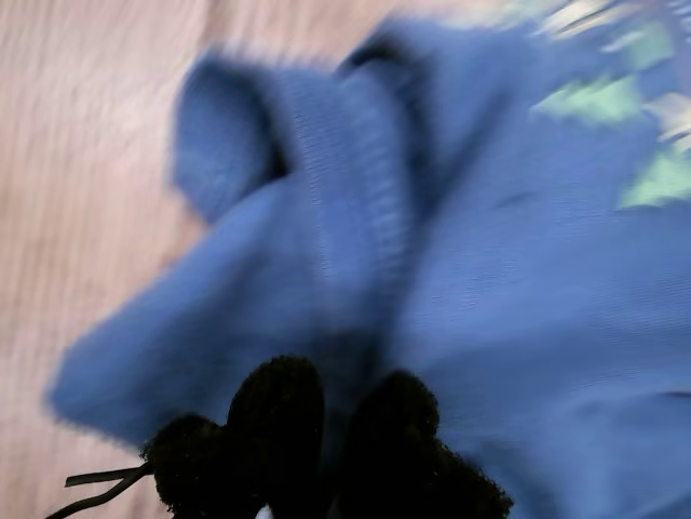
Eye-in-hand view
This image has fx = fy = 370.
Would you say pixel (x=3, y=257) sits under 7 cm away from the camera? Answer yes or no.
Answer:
no
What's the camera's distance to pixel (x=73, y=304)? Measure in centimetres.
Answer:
11.8 cm
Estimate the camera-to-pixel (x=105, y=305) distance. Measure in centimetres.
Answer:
11.9 cm
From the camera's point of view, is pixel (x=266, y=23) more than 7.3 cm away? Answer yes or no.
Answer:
yes
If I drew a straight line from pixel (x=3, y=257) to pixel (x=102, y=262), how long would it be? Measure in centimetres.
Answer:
2.8 cm
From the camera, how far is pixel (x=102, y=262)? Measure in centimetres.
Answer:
11.9 cm
